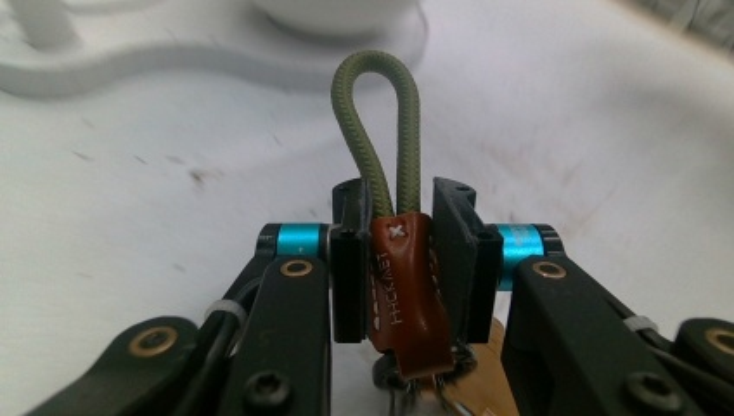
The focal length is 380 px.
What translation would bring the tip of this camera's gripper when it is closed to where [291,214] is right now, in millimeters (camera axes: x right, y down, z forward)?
(-42, -5, 46)

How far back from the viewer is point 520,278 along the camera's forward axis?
0.074 m

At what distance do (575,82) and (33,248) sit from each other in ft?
1.126

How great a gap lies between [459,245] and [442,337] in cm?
2.2

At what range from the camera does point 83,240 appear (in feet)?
0.440

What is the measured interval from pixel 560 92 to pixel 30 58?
31.4 cm

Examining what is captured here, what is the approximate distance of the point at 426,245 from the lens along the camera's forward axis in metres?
0.099

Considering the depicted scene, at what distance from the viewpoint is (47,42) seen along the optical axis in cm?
17.2

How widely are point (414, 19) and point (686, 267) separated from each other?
227 millimetres

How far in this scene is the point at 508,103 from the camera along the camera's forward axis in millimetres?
252

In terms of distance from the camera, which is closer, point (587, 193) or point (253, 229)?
point (253, 229)

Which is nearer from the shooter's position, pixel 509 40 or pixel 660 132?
pixel 660 132

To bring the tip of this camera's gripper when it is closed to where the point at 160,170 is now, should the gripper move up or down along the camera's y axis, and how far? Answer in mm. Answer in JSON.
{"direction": "up", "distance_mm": 23}

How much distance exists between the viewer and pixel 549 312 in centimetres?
6.2

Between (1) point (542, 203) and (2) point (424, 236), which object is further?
(1) point (542, 203)

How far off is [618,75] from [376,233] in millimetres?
327

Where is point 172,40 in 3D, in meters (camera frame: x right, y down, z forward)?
(-0.103, -0.088, 0.196)

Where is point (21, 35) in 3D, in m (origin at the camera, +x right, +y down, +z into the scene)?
(-0.161, -0.081, 0.175)

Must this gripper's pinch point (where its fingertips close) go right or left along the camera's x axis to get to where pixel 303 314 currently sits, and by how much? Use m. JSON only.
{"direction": "left", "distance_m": 0.020}

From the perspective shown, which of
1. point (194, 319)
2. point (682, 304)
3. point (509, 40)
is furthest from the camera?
point (509, 40)

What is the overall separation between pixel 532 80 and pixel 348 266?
0.845 ft

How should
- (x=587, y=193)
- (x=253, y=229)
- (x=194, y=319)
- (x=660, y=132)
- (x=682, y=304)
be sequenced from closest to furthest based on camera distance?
(x=194, y=319)
(x=253, y=229)
(x=682, y=304)
(x=587, y=193)
(x=660, y=132)

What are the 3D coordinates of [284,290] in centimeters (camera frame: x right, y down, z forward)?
(-1.5, 1.5, 6.8)

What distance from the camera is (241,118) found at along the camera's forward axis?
190mm

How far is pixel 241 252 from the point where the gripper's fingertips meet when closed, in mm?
66

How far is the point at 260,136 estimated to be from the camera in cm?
18.5

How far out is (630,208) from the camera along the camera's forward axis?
0.208 meters
